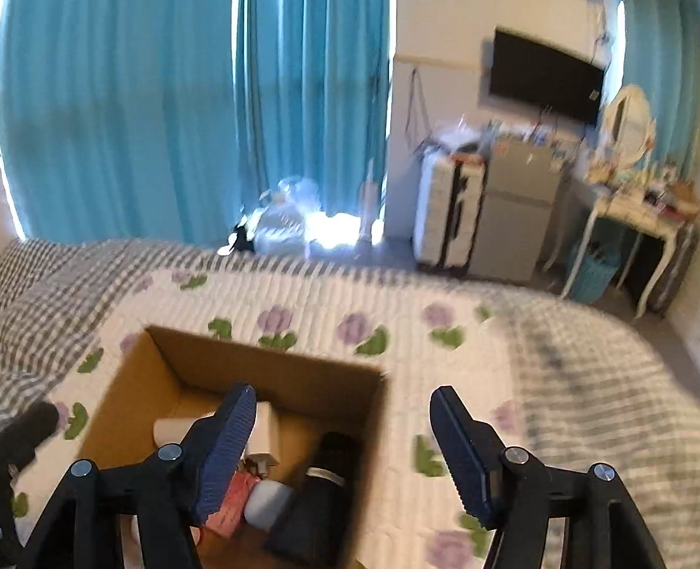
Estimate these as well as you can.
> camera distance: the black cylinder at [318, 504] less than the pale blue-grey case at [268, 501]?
yes
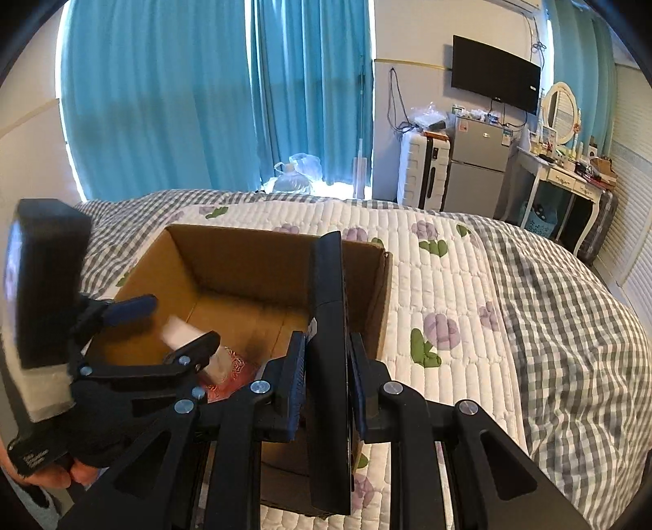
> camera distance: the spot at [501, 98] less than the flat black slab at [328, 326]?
no
